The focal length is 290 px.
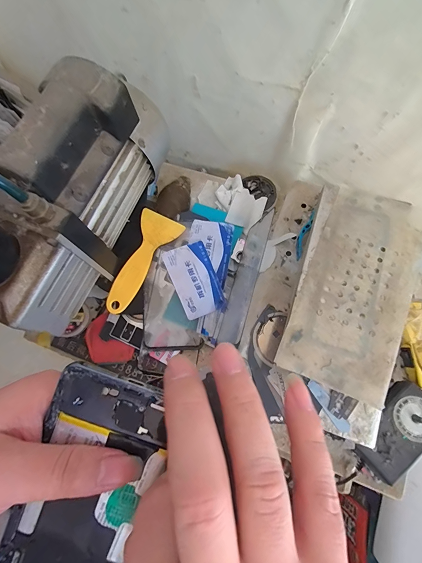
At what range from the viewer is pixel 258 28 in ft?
0.947

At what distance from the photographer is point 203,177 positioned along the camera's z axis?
0.424 m

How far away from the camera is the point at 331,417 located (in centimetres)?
24.7

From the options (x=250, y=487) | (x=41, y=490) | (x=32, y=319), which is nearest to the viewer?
(x=250, y=487)

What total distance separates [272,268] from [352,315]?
9.4 cm

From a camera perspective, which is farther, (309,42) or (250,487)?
(309,42)

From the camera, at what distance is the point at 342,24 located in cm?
26.2

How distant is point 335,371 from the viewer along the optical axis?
8.27 inches

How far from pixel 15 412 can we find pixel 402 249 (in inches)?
11.24

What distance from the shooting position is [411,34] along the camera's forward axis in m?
0.247

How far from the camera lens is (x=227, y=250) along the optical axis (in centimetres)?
35.3

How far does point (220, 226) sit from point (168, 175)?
0.136 m

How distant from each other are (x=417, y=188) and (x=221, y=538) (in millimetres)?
451

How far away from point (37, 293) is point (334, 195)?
27.4 centimetres

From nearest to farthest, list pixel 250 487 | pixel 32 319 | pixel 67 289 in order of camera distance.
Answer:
1. pixel 250 487
2. pixel 32 319
3. pixel 67 289

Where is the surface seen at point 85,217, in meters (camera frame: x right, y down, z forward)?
(-0.122, -0.063, 0.281)

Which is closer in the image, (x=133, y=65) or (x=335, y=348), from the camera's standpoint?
(x=335, y=348)

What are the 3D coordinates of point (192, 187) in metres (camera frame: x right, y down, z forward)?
(-0.027, -0.137, 0.420)

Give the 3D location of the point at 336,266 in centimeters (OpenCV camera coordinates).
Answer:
(10.2, -1.2, 23.4)

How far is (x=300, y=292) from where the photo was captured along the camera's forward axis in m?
0.230

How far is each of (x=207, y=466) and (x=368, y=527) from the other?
3.435 ft

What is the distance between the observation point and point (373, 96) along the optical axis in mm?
306

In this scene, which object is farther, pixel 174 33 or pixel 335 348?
pixel 174 33
